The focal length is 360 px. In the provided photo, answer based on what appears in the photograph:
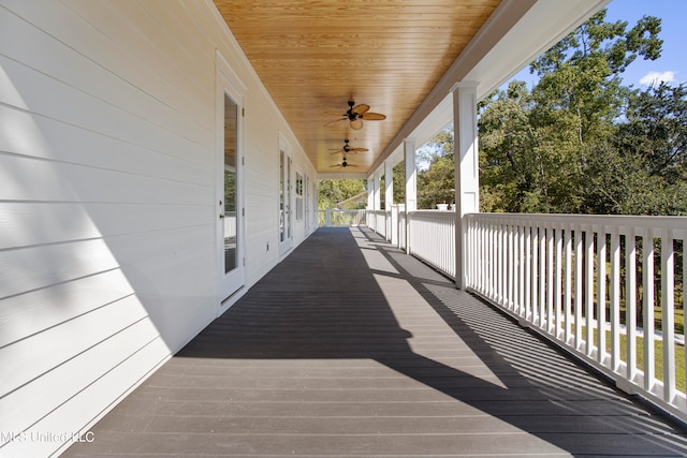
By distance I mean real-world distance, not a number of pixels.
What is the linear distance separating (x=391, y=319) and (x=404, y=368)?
3.21 feet

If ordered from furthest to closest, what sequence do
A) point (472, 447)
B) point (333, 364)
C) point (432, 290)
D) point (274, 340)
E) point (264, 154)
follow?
point (264, 154) → point (432, 290) → point (274, 340) → point (333, 364) → point (472, 447)

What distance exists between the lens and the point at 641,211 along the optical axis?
41.3 ft

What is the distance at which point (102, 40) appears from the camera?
5.49 ft

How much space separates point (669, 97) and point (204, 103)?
21112 millimetres

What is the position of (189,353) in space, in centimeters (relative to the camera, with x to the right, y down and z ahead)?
(-103, 83, 240)

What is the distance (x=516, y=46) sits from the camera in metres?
3.31

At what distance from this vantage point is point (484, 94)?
186 inches

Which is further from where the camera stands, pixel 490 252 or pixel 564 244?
pixel 490 252

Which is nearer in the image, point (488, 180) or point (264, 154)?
point (264, 154)

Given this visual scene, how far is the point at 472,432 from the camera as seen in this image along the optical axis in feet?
5.15

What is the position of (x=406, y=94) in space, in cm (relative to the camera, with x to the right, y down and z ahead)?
(93, -198, 532)

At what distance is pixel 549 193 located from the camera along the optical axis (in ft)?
61.7

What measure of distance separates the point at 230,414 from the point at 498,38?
3449mm

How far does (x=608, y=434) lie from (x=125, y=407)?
2205 millimetres

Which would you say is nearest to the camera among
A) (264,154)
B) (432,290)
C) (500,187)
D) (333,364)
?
(333,364)

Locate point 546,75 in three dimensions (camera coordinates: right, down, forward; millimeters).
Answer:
(11088, -8367, 19688)

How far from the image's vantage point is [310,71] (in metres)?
4.38

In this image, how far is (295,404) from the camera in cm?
178

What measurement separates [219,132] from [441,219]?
338 centimetres

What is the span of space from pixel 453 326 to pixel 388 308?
2.36 feet

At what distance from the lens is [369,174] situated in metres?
15.4

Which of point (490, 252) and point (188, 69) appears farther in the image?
point (490, 252)
